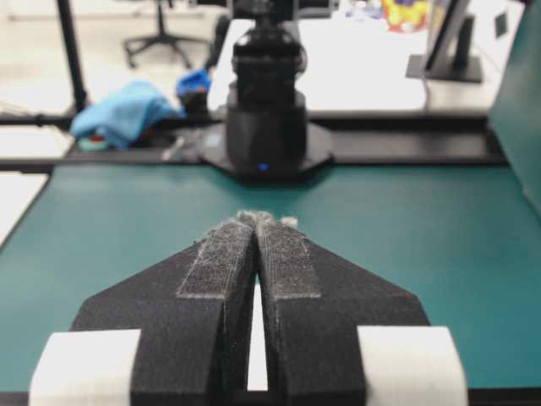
Q: The spot at (501,47) is it farther from camera than the spot at (314,192)?
A) No
B) Yes
A: B
Q: I'd like the distance from the camera to the spot at (468,203).
A) 46.1 cm
B) 28.8 cm
C) 18.0 cm
D) 73.8 cm
A: D
Q: How far is the spot at (468,203) to the spot at (501,47)?
A) 79.3 cm
B) 41.7 cm
C) 21.9 cm
A: A
Q: Need to know if the spot at (417,71) is further from the camera than the spot at (188,183).
A) No
B) Yes
A: B
